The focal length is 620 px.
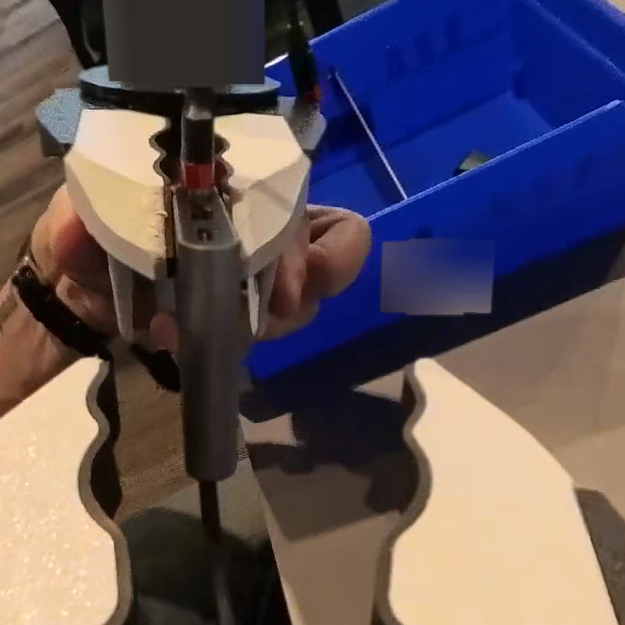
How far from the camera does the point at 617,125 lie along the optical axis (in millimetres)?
355

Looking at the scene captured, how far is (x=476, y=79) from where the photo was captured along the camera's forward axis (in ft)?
1.770

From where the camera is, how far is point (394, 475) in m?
0.356

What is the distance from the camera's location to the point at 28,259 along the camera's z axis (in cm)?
32.8

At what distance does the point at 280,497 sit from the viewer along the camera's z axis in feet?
1.209
